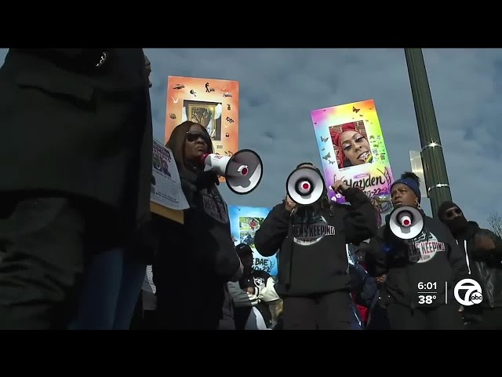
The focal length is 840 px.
I need to know which is nearer the camera, the person in dark jacket at (111, 283) or the woman wearing sunglasses at (194, 242).
Answer:
The person in dark jacket
What distance is the spot at (366, 220) from the camera at? Roughly is fine.
Answer:
4.9 m
Is the camera closer to the spot at (498, 310) than to the spot at (244, 163)?
Answer:
No
Tell me the distance from the viewpoint to the woman holding megaphone at (315, 250). Roughly is fine.
Answer:
4.8 m
Quick sanity check: the spot at (124, 162) more than 7.7 m out from the camera?
Answer:
No
